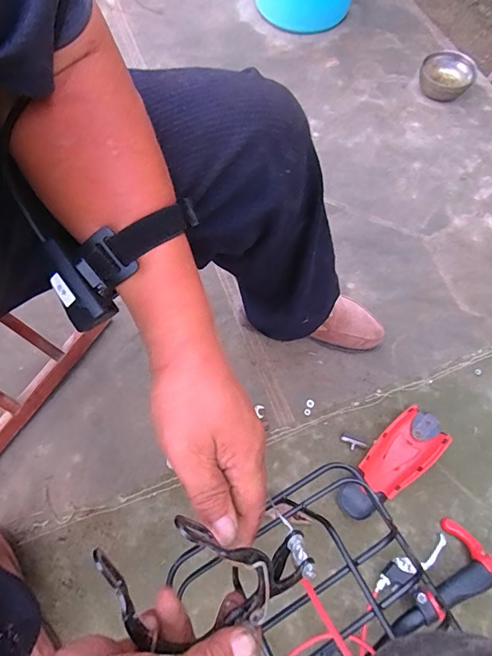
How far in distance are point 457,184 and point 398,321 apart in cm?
36.1

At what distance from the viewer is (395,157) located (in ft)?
2.96

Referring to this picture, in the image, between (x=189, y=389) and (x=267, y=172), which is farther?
(x=267, y=172)

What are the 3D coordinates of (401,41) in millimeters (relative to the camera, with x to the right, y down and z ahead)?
(411, -762, 1032)

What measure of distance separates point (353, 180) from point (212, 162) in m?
0.66

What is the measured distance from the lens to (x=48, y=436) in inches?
26.52

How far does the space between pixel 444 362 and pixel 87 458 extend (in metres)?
0.63

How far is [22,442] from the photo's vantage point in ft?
2.20

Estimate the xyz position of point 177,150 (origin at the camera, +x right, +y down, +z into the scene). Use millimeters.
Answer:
(-53, -138, 305)

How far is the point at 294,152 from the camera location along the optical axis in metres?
0.33

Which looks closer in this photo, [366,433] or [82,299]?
[82,299]

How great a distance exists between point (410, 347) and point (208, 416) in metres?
0.58

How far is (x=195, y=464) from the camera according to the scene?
0.25 meters

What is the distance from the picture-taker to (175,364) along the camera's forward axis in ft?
0.88

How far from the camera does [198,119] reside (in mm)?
301

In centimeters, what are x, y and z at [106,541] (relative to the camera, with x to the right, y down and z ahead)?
(-20.9, 31.6, 62.7)

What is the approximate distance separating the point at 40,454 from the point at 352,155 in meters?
0.86

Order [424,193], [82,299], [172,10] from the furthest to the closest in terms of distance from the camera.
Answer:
[172,10] > [424,193] > [82,299]

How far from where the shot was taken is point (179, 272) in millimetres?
279

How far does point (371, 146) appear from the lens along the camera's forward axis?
918 millimetres

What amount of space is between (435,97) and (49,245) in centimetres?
101.3

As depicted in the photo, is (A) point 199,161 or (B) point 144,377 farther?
(B) point 144,377

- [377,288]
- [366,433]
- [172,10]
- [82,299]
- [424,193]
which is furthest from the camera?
[172,10]
